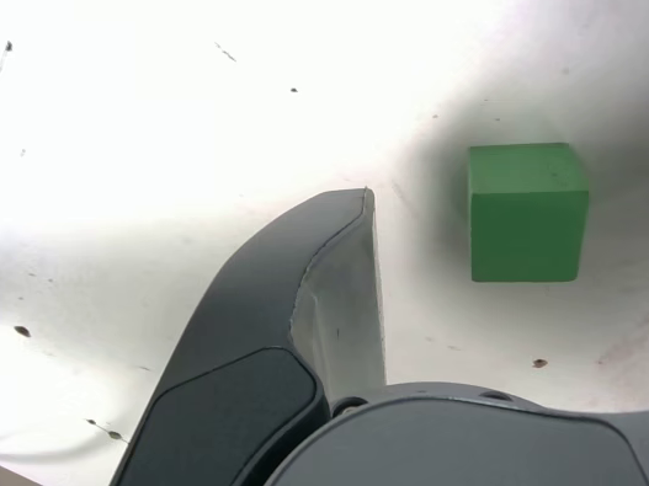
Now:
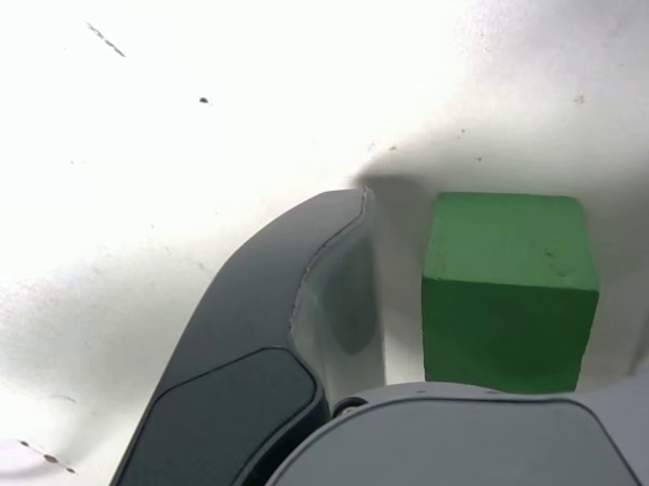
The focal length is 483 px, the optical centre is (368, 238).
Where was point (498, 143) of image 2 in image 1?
[510, 107]
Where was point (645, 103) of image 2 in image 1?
[609, 71]
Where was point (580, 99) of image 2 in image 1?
[566, 70]
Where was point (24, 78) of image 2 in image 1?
[151, 83]
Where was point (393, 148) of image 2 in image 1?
[435, 116]
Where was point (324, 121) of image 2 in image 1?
[384, 99]
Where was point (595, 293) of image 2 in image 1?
[587, 193]
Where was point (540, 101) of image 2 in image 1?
[538, 74]
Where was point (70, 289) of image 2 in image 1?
[161, 260]
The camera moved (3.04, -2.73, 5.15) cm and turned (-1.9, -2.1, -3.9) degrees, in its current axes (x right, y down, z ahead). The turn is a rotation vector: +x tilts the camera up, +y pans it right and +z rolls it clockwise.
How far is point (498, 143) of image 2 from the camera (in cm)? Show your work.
Same point in image 1: (510, 107)
Lens distortion: small
With the camera's turn undone = (510, 107) rotated by (1.9, 2.1, 3.9) degrees = (540, 99)
Disparity in y = 99 - 143 = -44 px
Pixels from centre = 99 - 238 = -139 px
Depth = (focal length · move down - pixels from centre · move ahead) / disparity = (483 · (-2.73) - (-139) · 5.15) / (-44) = (-1318.59 - (-715.85)) / (-44) = -602.74 / (-44) = 13.7 cm
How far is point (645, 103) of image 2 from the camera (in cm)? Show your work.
Same point in image 1: (609, 71)
Lens distortion: small
With the camera's turn undone = (609, 71) rotated by (1.9, 2.1, 3.9) degrees = (646, 67)
Disparity in y = 67 - 103 = -36 px
Pixels from centre = 67 - 238 = -171 px
Depth = (focal length · move down - pixels from centre · move ahead) / disparity = (483 · (-2.73) - (-171) · 5.15) / (-36) = (-1318.59 - (-880.65)) / (-36) = -437.94 / (-36) = 12.2 cm
